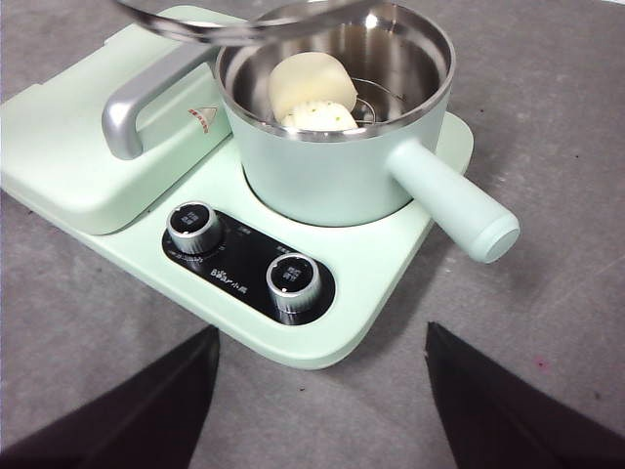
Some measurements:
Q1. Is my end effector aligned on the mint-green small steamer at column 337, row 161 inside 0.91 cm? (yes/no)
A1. no

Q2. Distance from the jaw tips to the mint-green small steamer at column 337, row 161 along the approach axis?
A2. It's 0.156 m.

